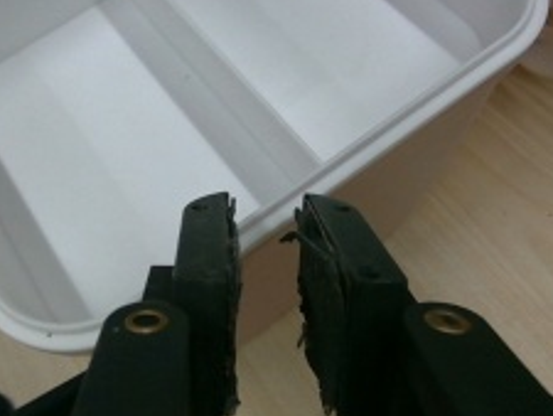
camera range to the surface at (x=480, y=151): 26.9 centimetres.
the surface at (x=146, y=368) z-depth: 6.1 centimetres.
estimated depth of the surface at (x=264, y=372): 23.0 centimetres.
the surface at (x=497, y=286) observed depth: 24.4 centimetres.
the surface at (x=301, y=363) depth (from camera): 23.1 centimetres.
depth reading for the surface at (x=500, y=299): 24.2 centimetres.
